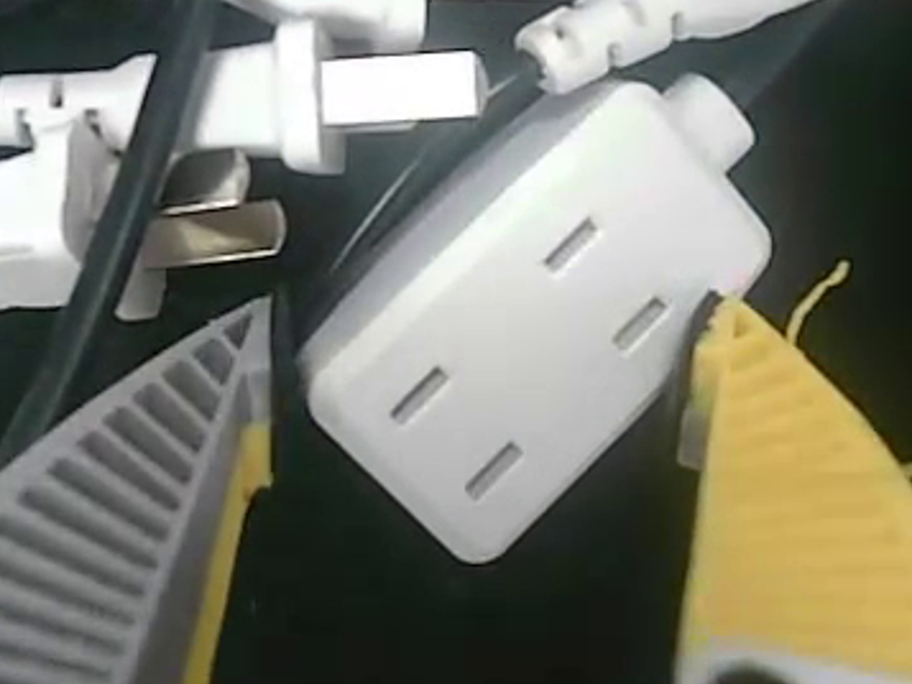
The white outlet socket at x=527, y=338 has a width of 31 mm.
